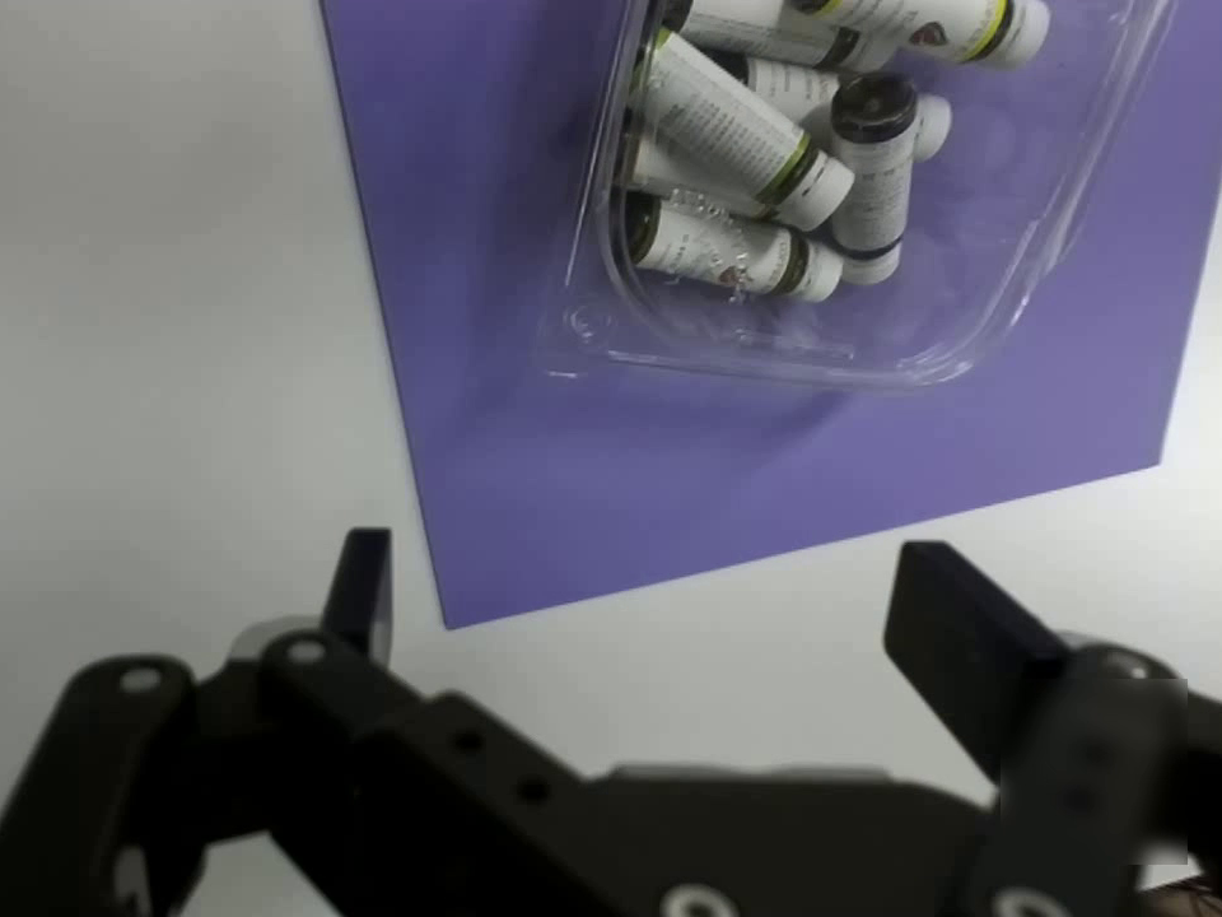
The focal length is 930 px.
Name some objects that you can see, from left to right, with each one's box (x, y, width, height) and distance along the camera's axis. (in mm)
1. clear plastic container: [545, 0, 631, 390]; 356 mm
2. small white tube: [624, 131, 152, 88]; 299 mm
3. small white tube: [625, 194, 219, 108]; 321 mm
4. small white tube: [644, 29, 210, 200]; 278 mm
5. small white tube: [709, 52, 243, 110]; 298 mm
6. small white tube: [831, 73, 87, 210]; 280 mm

